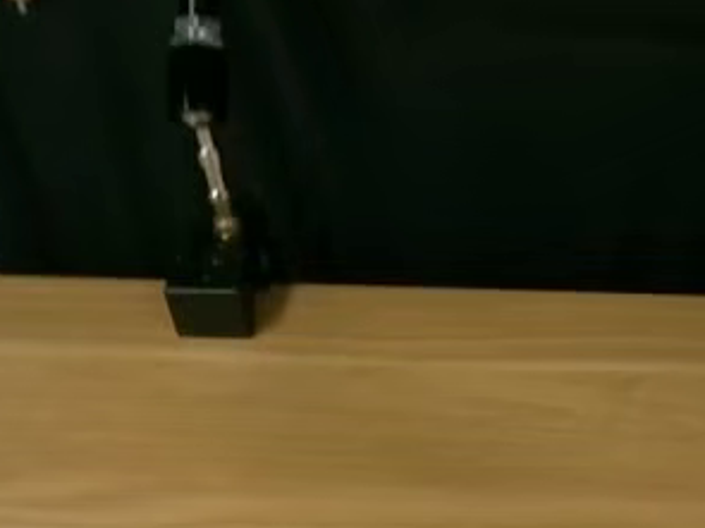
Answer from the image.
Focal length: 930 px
Which is closer to where the photo was taken from, the spot at 409,490 or the spot at 660,307?
Answer:
It looks like the spot at 409,490 is nearer.
Range to the spot at 469,247?
Answer:
It's about 66.3 centimetres away.
I'd like the distance from the camera to the spot at 448,182.
Answer:
Close to 63.5 centimetres.
Tell me the distance from the viewpoint to the spot at 641,309.
Answer:
I'd estimate 50.5 centimetres.
Now find how far the spot at 448,182 is from the spot at 469,247.
Answer:
It comes to 5.5 centimetres.
Tell me how far into the scene the spot at 94,483 sits, measured from the camera.
Answer:
45.3 centimetres or so.
Please report the distance between the lens and the spot at 307,476.
Answer:
That's 44.1 centimetres.
Give me the direct distance from the spot at 94,483 to the spot at 660,307.
Answer:
Around 31.2 centimetres, point to point.
